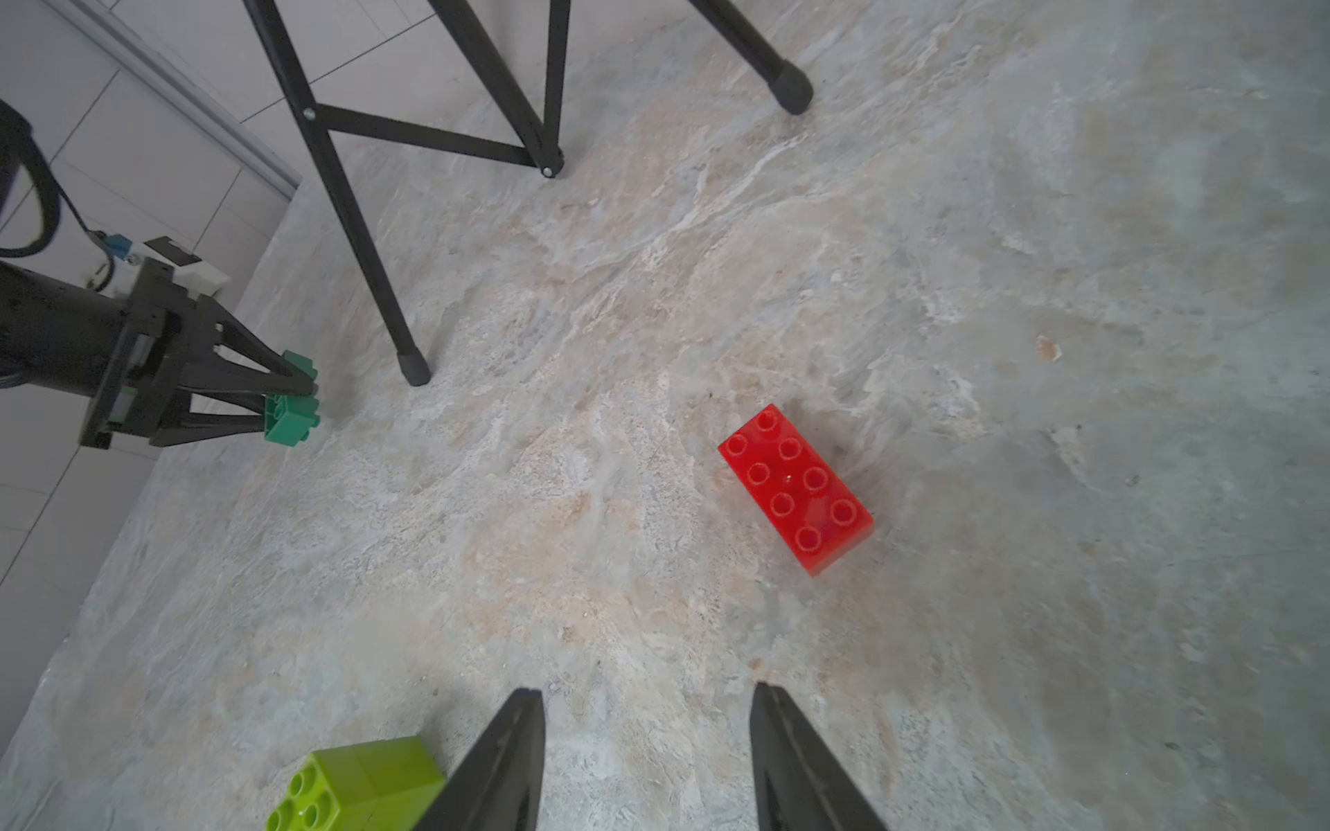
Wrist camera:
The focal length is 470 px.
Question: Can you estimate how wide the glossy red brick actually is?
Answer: 1.2 inches

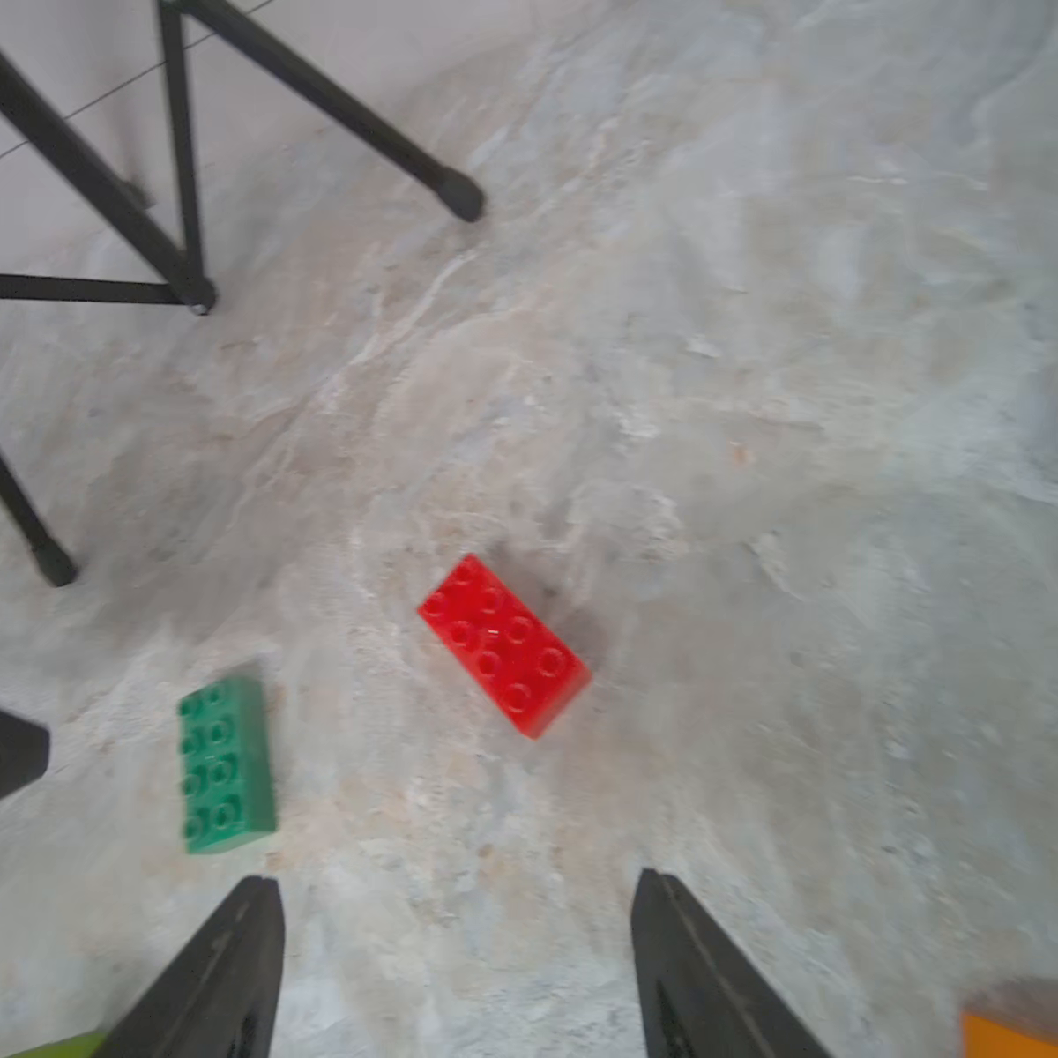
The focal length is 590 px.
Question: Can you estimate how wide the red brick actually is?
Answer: 1.2 inches

